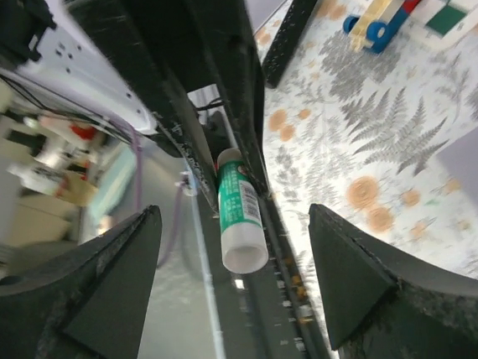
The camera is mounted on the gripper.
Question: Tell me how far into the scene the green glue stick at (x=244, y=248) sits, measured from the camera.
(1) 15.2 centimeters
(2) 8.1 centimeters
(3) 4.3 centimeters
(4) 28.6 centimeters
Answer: 1

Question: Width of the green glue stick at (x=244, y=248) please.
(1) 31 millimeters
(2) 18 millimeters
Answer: 2

